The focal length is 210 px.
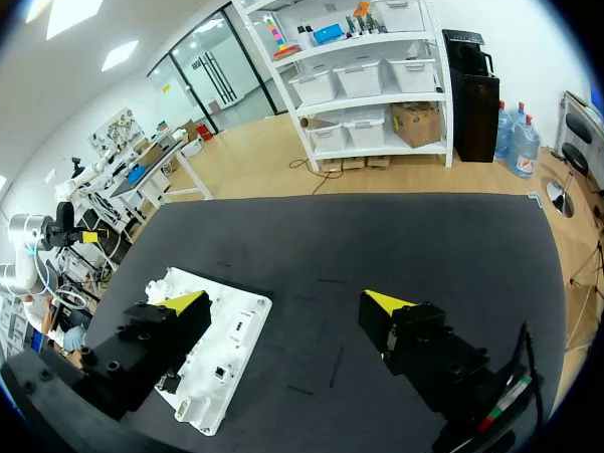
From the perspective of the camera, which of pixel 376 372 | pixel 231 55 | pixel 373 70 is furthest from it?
pixel 231 55

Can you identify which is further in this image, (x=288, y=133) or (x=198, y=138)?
(x=198, y=138)

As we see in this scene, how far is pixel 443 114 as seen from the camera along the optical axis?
105.5 centimetres

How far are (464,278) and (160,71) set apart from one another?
459.9 centimetres

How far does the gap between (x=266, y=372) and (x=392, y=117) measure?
165.9 cm

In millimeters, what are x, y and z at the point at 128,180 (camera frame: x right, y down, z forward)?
(-1740, -455, 1570)

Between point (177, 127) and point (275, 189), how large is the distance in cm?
314.4

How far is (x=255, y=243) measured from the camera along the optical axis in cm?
40.1

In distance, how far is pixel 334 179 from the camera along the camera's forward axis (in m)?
1.594

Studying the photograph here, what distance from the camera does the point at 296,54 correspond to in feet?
3.378

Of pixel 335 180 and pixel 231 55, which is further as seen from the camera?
pixel 231 55

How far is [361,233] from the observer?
32.7cm

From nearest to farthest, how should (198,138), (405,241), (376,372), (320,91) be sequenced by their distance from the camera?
(376,372) < (405,241) < (320,91) < (198,138)

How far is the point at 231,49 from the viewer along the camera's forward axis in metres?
2.237

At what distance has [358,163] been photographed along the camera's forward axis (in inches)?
61.54

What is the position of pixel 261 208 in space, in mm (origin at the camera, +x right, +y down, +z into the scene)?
(-90, -40, 469)

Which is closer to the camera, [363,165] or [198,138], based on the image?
[363,165]

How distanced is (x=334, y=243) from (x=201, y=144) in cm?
398.1

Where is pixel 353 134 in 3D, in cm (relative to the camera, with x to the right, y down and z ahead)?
(37.7, -66.8, 141.3)

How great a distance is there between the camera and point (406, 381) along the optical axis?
17.4cm

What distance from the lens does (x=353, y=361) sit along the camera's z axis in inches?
8.28

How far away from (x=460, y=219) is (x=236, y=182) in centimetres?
208.3

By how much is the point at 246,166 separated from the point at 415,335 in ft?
7.825
